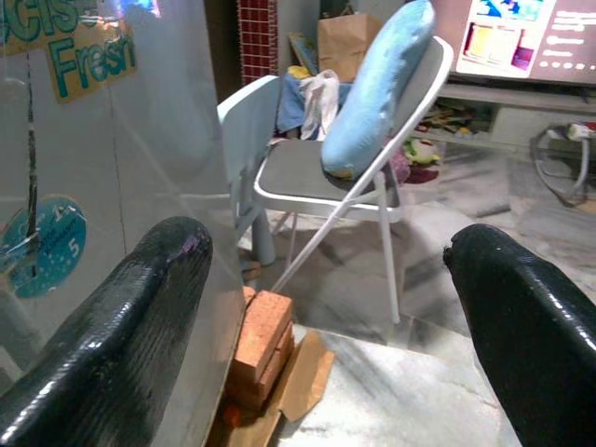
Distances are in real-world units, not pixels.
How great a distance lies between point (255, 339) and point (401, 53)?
72.2 centimetres

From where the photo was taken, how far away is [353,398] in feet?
2.991

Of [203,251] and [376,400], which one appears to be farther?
[376,400]

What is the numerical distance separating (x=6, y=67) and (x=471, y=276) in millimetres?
343

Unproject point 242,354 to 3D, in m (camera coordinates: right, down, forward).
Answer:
(-0.117, 0.283, 0.793)

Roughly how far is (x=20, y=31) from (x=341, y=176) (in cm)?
74.9

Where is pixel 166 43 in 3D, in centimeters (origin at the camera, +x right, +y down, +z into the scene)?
(-16.5, -22.1, 46.8)

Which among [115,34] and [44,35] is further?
[115,34]

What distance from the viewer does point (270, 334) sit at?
0.836 metres

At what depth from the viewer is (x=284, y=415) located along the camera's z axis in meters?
0.815

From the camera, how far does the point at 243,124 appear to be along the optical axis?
863 mm

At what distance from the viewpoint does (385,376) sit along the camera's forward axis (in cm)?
95.7

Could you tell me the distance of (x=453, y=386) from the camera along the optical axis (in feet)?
3.071

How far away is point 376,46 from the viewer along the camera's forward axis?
0.946 metres

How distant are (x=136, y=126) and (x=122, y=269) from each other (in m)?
0.400

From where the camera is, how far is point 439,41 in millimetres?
819

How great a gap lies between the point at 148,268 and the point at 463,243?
0.076 metres

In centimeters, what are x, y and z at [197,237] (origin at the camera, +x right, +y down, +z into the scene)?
(-2.4, 0.4, 9.0)

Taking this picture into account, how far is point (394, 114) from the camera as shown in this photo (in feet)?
2.849

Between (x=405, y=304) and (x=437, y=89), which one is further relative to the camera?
(x=405, y=304)

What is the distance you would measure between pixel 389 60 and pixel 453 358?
2.545ft

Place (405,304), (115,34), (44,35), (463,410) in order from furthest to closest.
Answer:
(405,304) → (463,410) → (115,34) → (44,35)

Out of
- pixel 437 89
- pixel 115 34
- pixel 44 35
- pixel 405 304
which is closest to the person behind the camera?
pixel 44 35
